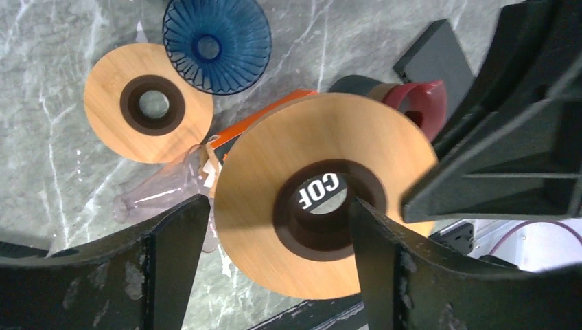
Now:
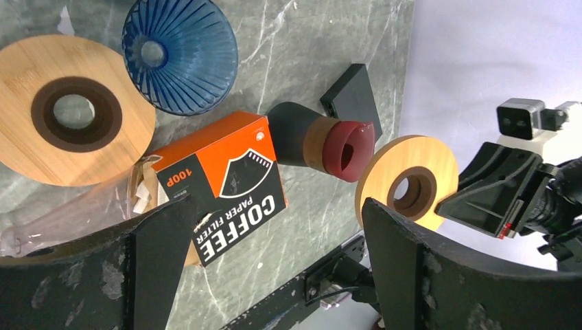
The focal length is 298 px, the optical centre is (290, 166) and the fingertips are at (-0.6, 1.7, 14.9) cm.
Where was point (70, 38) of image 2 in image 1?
[140, 45]
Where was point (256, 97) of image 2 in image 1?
[314, 75]
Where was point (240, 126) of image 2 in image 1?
[288, 102]
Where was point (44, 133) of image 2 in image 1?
[130, 122]
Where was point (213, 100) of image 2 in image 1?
[253, 78]
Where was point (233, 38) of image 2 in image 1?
[264, 17]
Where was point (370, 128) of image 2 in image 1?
[440, 88]
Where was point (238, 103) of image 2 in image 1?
[296, 82]
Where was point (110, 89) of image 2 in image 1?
[173, 81]
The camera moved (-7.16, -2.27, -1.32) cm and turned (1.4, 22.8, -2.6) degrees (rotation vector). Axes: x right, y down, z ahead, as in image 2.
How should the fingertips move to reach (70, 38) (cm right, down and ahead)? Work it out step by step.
Same point in image 1: (140, 45)
Lens distortion: small
Corrected for the turn = (140, 45) rotated by (-1.4, -22.8, 2.6) degrees = (-46, -1)
Parallax in x = -46 − 70 = -116 px
Pixels from centre = -46 − 290 = -336 px
Depth = (focal length × move right − pixels from centre × move ahead) / parallax = (298 × (-7.16) − (-336) × (-1.32)) / (-116) = (-2133.68 − 443.52) / (-116) = -2577.2 / (-116) = 22.2 cm
Right of the camera ≈ -16.7 cm
Down from the camera ≈ -9.7 cm
Offset = (right, down, depth) − fingertips = (-16.7, -9.7, 22.2) − (-0.6, 1.7, 14.9) = (-16.1, -11.4, 7.3) cm
Between the fingers? no
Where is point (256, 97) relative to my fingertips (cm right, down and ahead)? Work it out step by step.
Same point in image 1: (314, 75)
Lens distortion: small
Corrected for the turn = (314, 75) rotated by (-1.4, -22.8, 2.6) degrees = (197, 77)
Parallax in x = 197 − 256 = -59 px
Pixels from centre = 197 − 290 = -93 px
Depth = (focal length × move right − pixels from centre × move ahead) / parallax = (298 × (-7.16) − (-93) × (-1.32)) / (-59) = (-2133.68 − 122.76) / (-59) = -2256.44 / (-59) = 38.2 cm
Right of the camera = (x − centre x) × depth / focal length = (256 − 290) × 38.2 / 298 = -4.4 cm
Down from the camera = (y − centre y) × depth / focal length = (97 − 166) × 38.2 / 298 = -8.8 cm
Offset = (right, down, depth) − fingertips = (-4.4, -8.8, 38.2) − (-0.6, 1.7, 14.9) = (-3.8, -10.5, 23.3) cm
Between the fingers? no
